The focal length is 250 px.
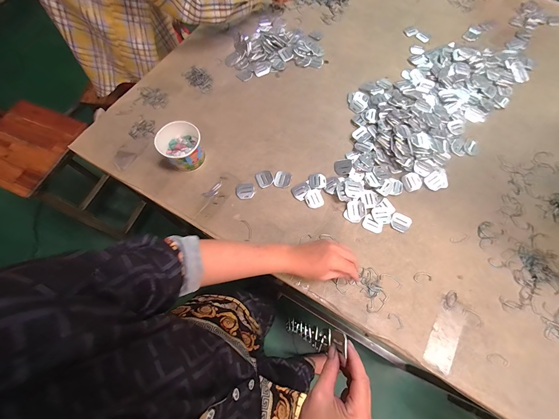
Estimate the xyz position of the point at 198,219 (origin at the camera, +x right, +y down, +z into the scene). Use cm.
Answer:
(-17.5, 2.2, 54.3)

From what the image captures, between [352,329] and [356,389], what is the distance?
2.795ft

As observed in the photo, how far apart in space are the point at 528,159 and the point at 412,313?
19.14 inches

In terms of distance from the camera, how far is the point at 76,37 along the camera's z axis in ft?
2.16

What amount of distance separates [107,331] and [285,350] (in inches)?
44.24

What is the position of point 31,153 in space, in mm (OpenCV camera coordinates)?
(-799, -178, 804)

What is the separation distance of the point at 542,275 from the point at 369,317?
356 mm

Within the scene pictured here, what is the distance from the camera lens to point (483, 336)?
454 millimetres

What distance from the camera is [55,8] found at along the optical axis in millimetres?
601

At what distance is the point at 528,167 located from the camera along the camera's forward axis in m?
0.59

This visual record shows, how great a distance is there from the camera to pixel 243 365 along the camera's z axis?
0.40 m

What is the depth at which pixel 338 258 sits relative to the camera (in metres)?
0.40

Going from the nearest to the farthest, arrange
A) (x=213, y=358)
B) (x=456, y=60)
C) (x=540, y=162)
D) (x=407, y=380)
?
1. (x=213, y=358)
2. (x=540, y=162)
3. (x=456, y=60)
4. (x=407, y=380)

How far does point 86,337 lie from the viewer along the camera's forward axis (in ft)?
0.62

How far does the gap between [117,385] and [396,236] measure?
1.649ft

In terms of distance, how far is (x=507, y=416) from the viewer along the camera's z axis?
1.340ft

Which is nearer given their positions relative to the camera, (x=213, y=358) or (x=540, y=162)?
(x=213, y=358)

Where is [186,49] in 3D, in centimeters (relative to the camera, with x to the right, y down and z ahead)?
(-27.7, -47.6, 74.0)

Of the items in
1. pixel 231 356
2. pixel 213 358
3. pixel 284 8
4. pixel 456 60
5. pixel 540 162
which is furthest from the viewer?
pixel 284 8

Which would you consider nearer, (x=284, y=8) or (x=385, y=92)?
(x=385, y=92)

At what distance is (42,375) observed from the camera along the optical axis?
0.17 m

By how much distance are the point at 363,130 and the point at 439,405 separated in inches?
50.08
